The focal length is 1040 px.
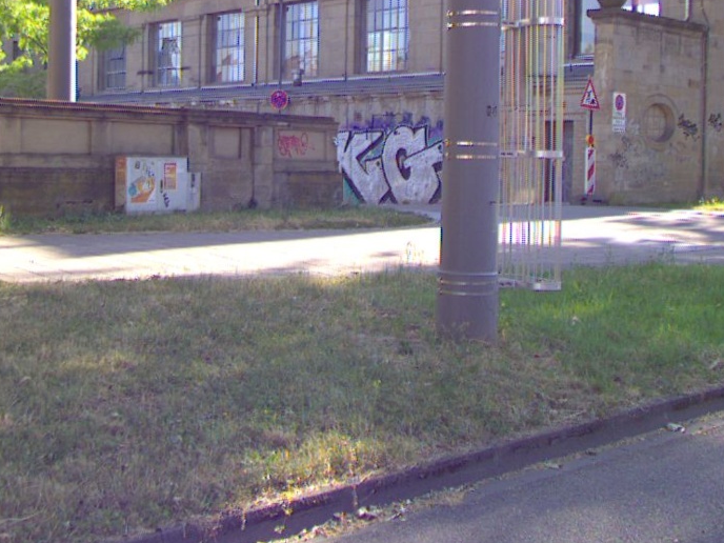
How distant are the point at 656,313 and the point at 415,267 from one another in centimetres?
272

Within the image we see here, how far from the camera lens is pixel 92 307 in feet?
25.9

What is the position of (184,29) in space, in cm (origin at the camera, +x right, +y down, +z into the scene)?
(-770, -1006, 4405)

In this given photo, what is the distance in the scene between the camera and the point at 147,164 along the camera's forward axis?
15.4 meters

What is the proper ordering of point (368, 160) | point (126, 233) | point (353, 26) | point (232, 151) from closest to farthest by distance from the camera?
point (126, 233)
point (232, 151)
point (368, 160)
point (353, 26)

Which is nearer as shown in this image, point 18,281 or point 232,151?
point 18,281

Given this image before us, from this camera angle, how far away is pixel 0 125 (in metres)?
14.2

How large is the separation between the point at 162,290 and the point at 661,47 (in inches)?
807

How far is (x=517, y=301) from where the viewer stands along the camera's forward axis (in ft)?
29.4

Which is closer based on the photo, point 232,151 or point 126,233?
point 126,233

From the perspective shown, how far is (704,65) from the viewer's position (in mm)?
27961

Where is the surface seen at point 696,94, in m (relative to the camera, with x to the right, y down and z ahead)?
(8.58, -4.47, 27.82)

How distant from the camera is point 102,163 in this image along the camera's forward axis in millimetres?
15360

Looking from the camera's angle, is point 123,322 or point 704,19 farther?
point 704,19

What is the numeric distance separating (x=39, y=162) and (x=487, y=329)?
9053 mm

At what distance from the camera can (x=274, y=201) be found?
1774 cm

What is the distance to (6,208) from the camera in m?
14.3

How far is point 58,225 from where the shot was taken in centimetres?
1324

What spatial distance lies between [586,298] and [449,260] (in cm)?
190

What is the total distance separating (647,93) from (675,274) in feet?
53.2

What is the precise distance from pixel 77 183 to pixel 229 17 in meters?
29.3

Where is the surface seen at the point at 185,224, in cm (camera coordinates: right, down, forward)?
(-240, -61, 1396)

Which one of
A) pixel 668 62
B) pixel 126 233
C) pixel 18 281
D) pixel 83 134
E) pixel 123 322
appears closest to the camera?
pixel 123 322
